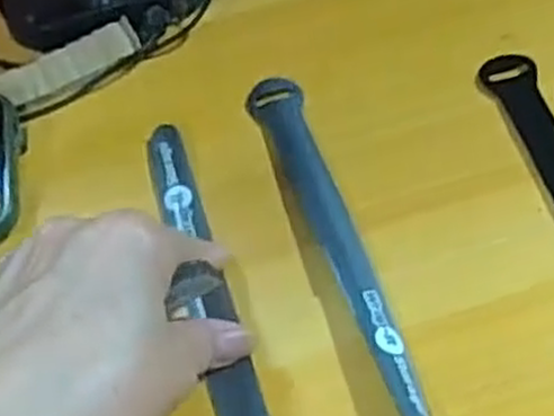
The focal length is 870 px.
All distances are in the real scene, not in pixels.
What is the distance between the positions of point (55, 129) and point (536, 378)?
253 millimetres

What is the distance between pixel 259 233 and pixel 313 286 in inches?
1.46

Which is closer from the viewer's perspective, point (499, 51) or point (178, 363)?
point (178, 363)

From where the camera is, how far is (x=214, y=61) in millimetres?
445

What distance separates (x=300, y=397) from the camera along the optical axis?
13.11 inches

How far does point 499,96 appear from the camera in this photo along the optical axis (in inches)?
16.14

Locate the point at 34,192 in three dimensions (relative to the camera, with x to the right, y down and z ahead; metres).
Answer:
(-0.112, -0.007, 0.414)

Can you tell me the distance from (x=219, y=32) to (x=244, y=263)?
5.55 inches

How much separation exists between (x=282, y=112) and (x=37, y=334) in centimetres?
19.4

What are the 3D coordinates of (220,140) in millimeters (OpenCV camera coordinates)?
(-26, -32, 415)

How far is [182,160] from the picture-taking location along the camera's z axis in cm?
40.7

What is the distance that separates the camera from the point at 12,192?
15.71 inches

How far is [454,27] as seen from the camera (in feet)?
1.436

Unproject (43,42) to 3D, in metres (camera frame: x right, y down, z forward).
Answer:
(-0.120, -0.085, 0.464)

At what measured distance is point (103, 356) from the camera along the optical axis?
0.260m

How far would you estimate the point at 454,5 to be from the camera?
17.55 inches

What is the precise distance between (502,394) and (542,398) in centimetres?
1.5

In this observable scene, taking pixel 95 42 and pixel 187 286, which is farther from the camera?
pixel 95 42

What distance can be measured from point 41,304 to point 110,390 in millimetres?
36

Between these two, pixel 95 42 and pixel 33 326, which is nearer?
pixel 33 326

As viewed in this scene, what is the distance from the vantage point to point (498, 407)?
0.319 metres

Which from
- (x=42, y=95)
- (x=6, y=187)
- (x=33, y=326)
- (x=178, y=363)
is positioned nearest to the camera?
(x=33, y=326)

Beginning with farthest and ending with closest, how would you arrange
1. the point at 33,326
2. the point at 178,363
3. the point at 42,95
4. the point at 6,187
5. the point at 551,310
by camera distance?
the point at 42,95 > the point at 6,187 > the point at 551,310 > the point at 178,363 > the point at 33,326
